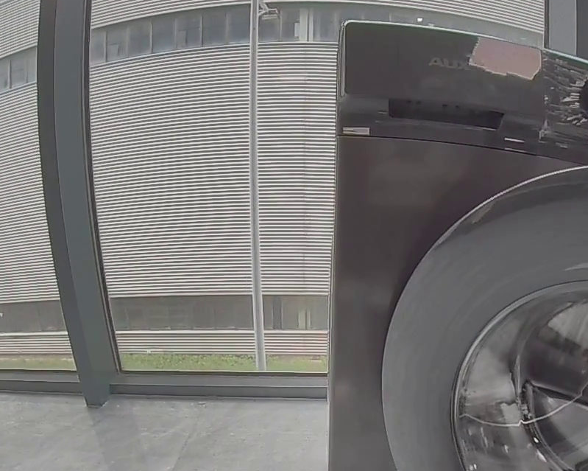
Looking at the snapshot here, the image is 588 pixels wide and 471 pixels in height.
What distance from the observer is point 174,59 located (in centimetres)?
115.5

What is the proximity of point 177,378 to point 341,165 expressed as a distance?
1094mm

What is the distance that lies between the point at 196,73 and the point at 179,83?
2.28 inches

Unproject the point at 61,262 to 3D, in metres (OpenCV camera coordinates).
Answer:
(-0.708, 0.045, 1.100)

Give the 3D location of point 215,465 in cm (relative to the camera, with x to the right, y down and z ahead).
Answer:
(-21.3, 56.7, 84.7)

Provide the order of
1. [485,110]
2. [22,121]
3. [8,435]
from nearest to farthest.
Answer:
[485,110], [8,435], [22,121]

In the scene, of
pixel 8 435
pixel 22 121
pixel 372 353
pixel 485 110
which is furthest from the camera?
pixel 22 121

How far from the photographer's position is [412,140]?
0.397 meters

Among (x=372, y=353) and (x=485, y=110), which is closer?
(x=485, y=110)

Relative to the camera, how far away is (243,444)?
3.069 feet

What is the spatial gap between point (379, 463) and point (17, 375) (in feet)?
4.927

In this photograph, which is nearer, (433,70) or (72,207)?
(433,70)

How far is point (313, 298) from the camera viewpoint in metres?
1.211

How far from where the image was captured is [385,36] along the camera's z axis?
388mm

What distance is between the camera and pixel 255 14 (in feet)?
3.670

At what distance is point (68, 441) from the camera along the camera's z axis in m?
0.948

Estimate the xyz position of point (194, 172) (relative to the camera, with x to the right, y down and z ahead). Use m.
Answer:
(-0.298, -0.198, 1.192)

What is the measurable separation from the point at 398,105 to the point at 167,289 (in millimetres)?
1045

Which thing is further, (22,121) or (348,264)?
(22,121)

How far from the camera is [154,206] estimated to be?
47.80 inches

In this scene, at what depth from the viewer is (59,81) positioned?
1.060 meters

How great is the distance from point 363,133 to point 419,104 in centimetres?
6.4

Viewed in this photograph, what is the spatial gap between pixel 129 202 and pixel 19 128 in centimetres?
49.1
